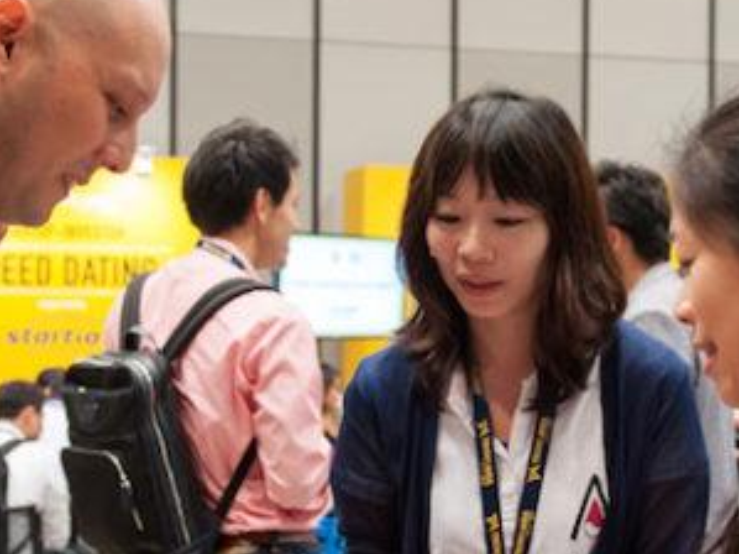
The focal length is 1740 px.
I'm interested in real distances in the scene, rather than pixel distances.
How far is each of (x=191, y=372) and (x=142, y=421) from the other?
241 mm

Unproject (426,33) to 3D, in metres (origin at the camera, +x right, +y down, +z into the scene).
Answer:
(0.38, -1.61, 11.65)

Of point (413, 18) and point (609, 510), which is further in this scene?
point (413, 18)

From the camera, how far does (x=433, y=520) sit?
2.40m

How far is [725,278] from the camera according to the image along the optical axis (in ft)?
5.02

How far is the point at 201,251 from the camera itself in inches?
152

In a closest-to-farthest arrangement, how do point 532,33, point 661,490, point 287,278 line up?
point 661,490
point 287,278
point 532,33

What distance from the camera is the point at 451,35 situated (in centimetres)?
1169

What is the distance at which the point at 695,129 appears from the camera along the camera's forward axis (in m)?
1.62

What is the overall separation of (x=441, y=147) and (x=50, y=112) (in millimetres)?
942

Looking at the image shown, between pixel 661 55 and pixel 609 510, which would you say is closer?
pixel 609 510

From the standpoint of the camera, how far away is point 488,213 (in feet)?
8.17

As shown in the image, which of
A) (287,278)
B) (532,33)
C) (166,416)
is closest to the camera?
(166,416)

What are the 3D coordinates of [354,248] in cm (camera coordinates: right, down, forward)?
(-9, -16, 1016)

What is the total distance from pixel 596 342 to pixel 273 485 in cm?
126

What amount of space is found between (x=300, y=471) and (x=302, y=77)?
8.07 meters

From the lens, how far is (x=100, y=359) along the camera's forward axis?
11.4ft

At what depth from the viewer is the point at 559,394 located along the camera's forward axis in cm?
241

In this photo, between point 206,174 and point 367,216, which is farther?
point 367,216

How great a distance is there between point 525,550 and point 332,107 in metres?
9.22

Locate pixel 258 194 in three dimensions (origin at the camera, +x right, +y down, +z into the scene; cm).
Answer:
(-25, -18, 391)

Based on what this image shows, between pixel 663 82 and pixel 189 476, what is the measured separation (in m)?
9.10

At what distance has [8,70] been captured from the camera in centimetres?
168
